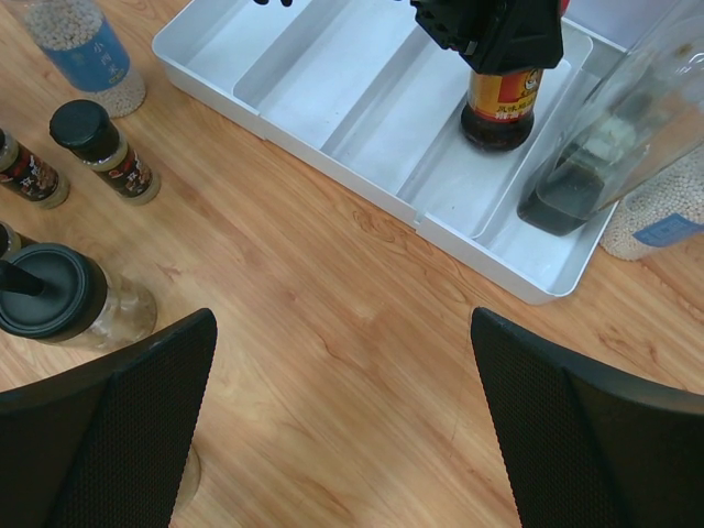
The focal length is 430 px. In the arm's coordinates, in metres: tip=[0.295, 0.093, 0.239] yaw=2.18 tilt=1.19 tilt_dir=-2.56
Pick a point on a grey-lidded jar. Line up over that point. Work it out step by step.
Grey-lidded jar: pixel (81, 127)
Where the gripper would land: (332, 370)
Gap right in the picture: about -0.183 m
Gap up in the picture: about 0.159 m
Picture right, in the arm's axes = (cos(yaw), sin(yaw)) = (cos(2.18), sin(2.18)) = (-0.572, 0.820)
Picture up, in the arm's axes = (-sin(yaw), cos(yaw)) = (-0.820, -0.572)
Move = gap right * picture right + gap up * picture up = -0.183 * (-0.572, 0.820) + 0.159 * (-0.820, -0.572) = (-0.026, -0.241) m
Goal = tip + move = (0.295, 0.093) + (-0.026, -0.241) = (0.269, -0.148) m
Distance to move = sqrt((-0.026)^2 + (-0.241)^2) = 0.242 m
Lined up before the move (within 0.02 m)? 0.242 >= 0.02, so no
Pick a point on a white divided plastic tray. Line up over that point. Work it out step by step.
White divided plastic tray: pixel (338, 81)
Where the gripper would land: (332, 370)
Gap right in the picture: about 0.003 m
Gap up in the picture: about 0.288 m
Picture right, in the arm's axes = (cos(yaw), sin(yaw)) = (cos(2.18), sin(2.18)) = (-0.572, 0.820)
Picture up, in the arm's axes = (-sin(yaw), cos(yaw)) = (-0.820, -0.572)
Move = gap right * picture right + gap up * picture up = 0.003 * (-0.572, 0.820) + 0.288 * (-0.820, -0.572) = (-0.238, -0.162) m
Goal = tip + move = (0.295, 0.093) + (-0.238, -0.162) = (0.057, -0.069) m
Distance to move = sqrt((-0.238)^2 + (-0.162)^2) = 0.288 m
Lined up before the move (within 0.02 m)? 0.288 >= 0.02, so no
